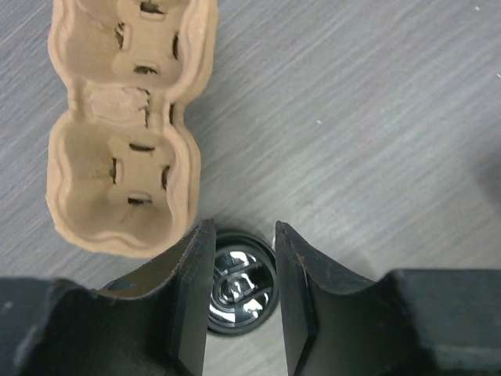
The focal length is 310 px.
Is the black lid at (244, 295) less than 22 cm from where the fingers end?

yep

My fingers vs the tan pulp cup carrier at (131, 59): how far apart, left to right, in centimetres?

left by 8.9 cm

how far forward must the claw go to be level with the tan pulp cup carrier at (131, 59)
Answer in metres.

about 0.149 m

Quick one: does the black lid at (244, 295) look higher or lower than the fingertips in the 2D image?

lower

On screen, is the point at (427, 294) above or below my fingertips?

below

